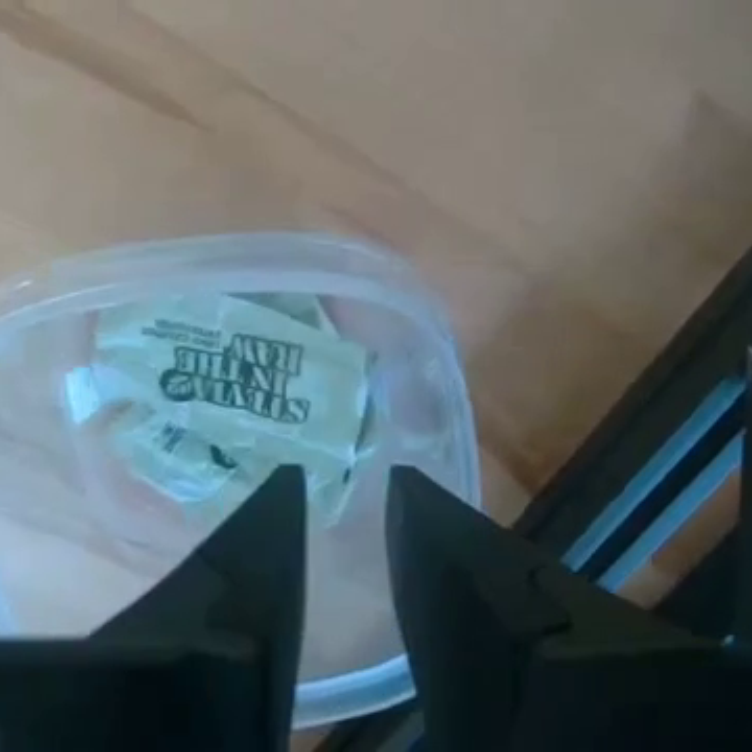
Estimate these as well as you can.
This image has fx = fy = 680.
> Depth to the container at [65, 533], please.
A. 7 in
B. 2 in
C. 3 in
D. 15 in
A.
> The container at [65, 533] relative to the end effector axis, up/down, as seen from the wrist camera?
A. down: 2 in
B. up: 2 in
A.
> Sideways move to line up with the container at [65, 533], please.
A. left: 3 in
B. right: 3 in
A.
